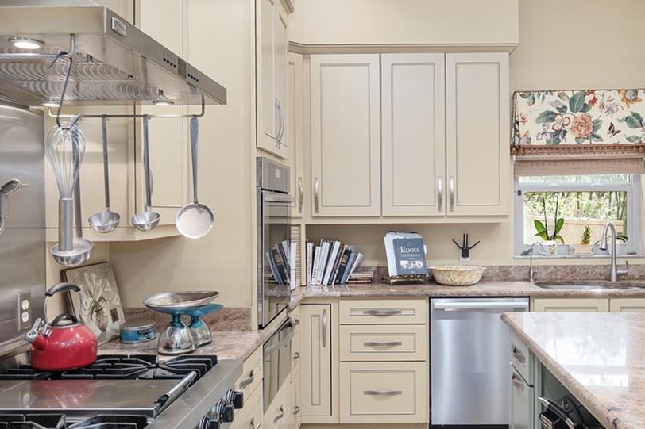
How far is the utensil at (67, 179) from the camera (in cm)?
122.4
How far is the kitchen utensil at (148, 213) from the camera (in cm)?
208.2
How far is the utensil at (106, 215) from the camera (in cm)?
208.4
